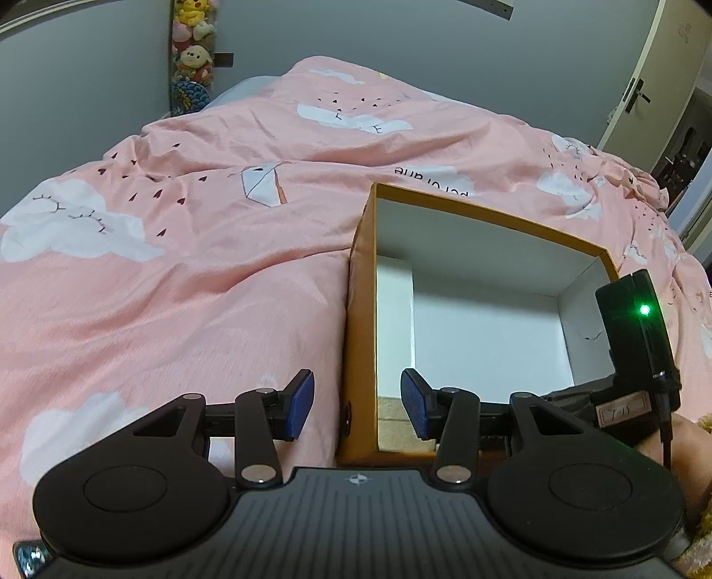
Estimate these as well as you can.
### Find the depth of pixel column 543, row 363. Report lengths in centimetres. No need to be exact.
Looks like 35cm.

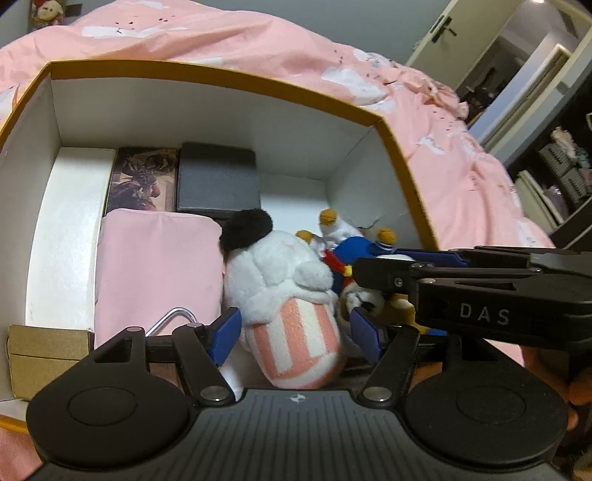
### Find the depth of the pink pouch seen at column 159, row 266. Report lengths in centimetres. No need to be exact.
Looks like 15cm.

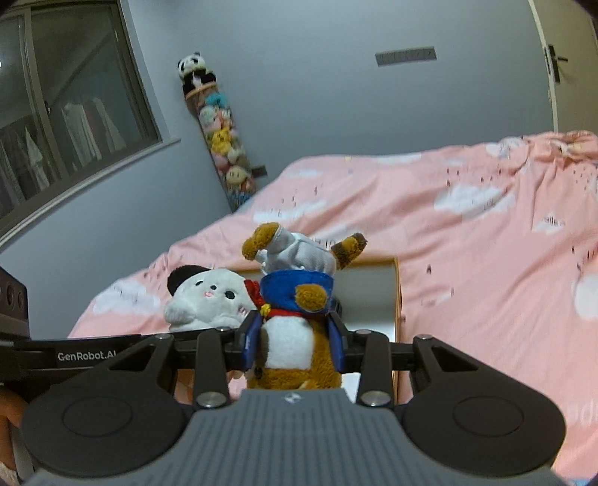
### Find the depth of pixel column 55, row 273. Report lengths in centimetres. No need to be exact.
Looks like 97cm.

